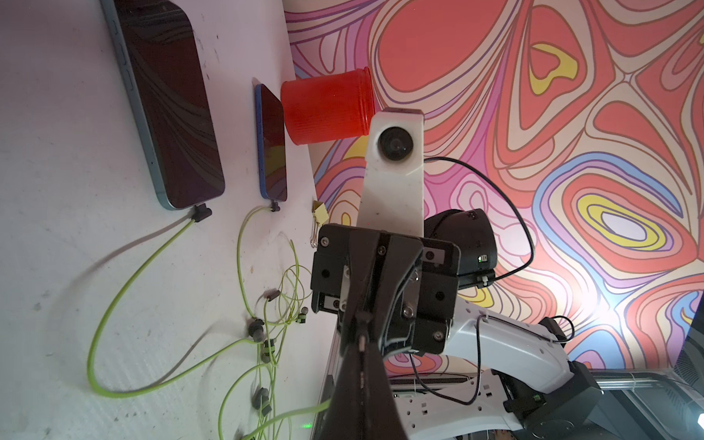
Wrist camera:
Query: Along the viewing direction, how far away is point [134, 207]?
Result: 0.173 m
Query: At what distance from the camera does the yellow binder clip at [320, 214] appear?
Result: 0.570 m
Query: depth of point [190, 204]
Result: 0.213 m
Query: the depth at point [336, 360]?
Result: 0.652 m
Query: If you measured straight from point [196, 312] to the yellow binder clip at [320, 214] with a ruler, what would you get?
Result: 0.366 m
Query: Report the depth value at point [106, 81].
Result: 0.159 m
